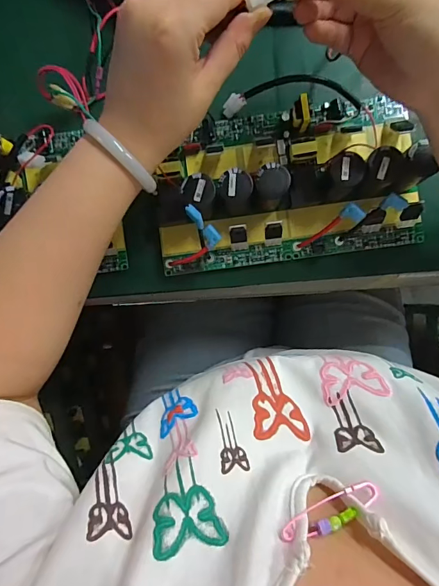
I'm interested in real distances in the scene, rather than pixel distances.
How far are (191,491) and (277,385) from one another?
0.099 meters

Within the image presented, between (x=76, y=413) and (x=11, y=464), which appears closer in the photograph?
(x=11, y=464)

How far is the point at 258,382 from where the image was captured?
27.4 centimetres

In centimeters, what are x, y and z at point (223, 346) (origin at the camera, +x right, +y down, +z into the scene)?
(0.6, 7.5, 54.3)

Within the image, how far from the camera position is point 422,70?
239mm

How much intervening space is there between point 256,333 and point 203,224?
0.872 ft

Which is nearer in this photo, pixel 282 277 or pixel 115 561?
pixel 115 561

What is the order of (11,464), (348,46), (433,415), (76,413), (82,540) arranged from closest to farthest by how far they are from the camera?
(82,540) → (11,464) → (433,415) → (348,46) → (76,413)

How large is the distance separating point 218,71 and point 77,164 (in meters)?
0.107

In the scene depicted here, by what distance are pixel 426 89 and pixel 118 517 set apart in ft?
1.033

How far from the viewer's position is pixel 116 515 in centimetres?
20.4

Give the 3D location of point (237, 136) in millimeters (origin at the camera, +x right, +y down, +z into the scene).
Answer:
(17, -147, 363)

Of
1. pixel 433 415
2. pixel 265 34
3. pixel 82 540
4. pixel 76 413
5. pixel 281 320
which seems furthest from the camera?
pixel 76 413

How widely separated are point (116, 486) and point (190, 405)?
0.224 ft

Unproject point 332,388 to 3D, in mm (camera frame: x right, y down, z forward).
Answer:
(80, 67, 271)

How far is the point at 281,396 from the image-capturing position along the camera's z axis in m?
0.269

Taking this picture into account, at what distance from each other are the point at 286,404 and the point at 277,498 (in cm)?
6.5

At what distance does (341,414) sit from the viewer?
26.4 cm

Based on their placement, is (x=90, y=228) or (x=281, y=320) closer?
(x=90, y=228)

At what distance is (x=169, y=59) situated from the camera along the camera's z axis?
21.3 cm

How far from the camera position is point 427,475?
0.224 metres

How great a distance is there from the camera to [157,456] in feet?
0.800

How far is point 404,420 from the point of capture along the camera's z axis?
0.810 feet
